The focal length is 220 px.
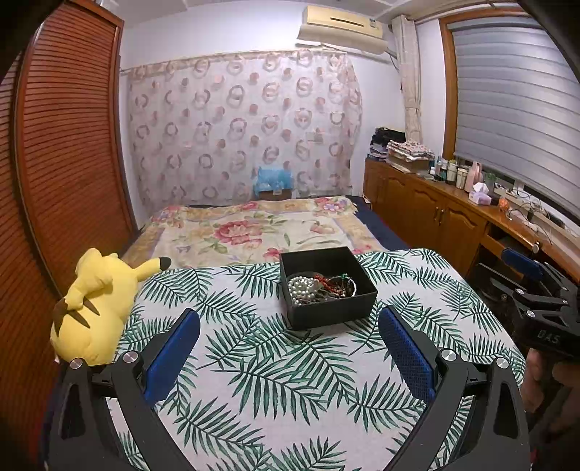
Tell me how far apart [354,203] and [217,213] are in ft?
3.092

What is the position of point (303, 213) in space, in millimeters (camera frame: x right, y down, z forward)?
(84, -212, 1398)

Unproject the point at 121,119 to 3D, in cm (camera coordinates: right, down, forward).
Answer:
(-166.0, -126.2, 145.1)

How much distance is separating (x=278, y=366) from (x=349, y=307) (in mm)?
130

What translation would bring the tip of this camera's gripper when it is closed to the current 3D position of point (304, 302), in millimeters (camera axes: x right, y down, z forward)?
(23, 53, 214)

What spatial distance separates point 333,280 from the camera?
385 mm

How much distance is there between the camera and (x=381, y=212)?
2.049 metres

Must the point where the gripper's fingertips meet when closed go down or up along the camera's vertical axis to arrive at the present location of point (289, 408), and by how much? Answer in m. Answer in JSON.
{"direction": "down", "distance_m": 0.157}

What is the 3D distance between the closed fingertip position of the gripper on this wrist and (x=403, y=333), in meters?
0.069

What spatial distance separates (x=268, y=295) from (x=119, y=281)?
506 millimetres

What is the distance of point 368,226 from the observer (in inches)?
49.53

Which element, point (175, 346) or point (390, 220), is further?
point (390, 220)

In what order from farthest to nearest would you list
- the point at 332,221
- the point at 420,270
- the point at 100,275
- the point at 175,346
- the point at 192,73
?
the point at 192,73
the point at 332,221
the point at 100,275
the point at 420,270
the point at 175,346

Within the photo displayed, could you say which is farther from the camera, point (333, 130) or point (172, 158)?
point (333, 130)

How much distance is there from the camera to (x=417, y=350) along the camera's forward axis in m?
0.071

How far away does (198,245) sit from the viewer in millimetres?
1066

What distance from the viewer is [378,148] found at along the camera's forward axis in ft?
6.465

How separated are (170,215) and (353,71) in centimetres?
213.2

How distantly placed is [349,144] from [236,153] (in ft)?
3.685

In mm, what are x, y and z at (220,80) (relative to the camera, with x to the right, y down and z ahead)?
(-629, -1518, 1544)

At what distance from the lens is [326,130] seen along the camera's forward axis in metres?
1.946

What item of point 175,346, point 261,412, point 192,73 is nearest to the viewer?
point 175,346

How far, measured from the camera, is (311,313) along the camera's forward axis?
297mm

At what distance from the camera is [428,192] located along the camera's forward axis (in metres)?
1.371

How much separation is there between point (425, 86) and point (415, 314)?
2.295 meters

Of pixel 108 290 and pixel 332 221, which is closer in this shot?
pixel 108 290

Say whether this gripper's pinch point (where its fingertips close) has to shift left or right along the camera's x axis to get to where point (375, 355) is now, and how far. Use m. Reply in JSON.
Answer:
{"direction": "right", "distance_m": 0.120}
